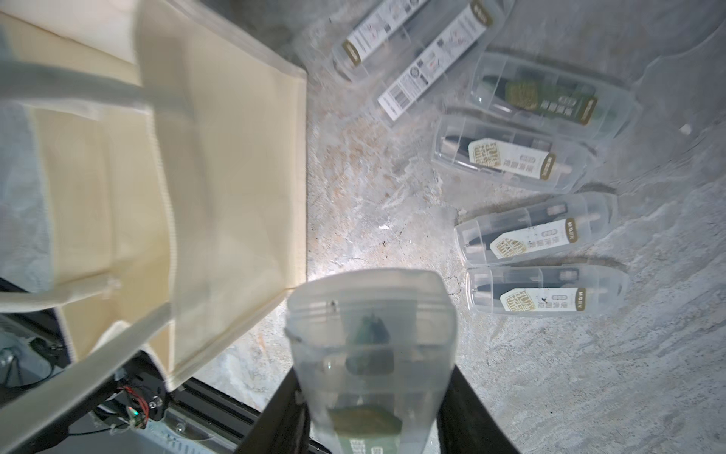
Please give distance of point (501,15) from point (362,124).
Options: 0.15 metres | 0.28 metres | 0.52 metres | 0.08 metres
0.15 metres
closer to camera: point (154,312) or point (501,15)?
Options: point (154,312) | point (501,15)
point (154,312)
How far is it from point (309,146) over to point (586,287)?
Options: 0.31 metres | 0.17 metres
0.31 metres
please estimate depth for point (275,402)
Options: 0.04 metres | 0.07 metres
0.07 metres
I'm trying to figure out if point (126,403) or point (309,146) is closer to the camera. Which?
Options: point (309,146) | point (126,403)
point (309,146)
